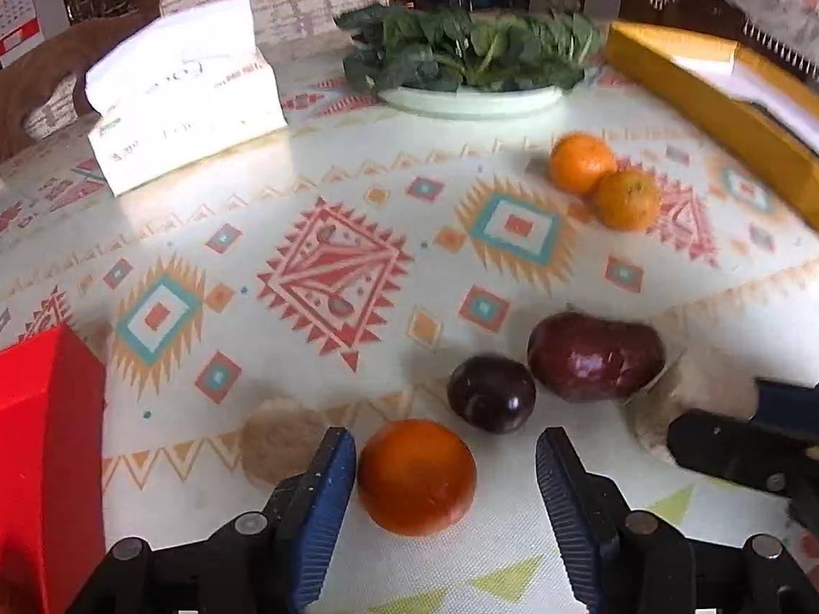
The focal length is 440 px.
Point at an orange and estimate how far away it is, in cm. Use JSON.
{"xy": [417, 476], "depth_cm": 11.1}
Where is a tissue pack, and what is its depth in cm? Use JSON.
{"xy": [184, 106], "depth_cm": 22.7}
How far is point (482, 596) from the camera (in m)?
0.114
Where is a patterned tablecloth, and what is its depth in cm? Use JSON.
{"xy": [377, 184], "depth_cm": 23.5}
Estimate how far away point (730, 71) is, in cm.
41.8
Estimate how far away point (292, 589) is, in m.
0.062
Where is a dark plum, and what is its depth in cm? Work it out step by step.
Pixel: (492, 393)
Edges: (451, 375), (533, 410)
Size in the image = sqrt((533 - 451)^2 + (410 - 375)^2) = 89 px
Physical size ≈ 2.8 cm
Distance = focal length * physical size / size in the image = 440 * 2.8 / 89 = 13.8 cm
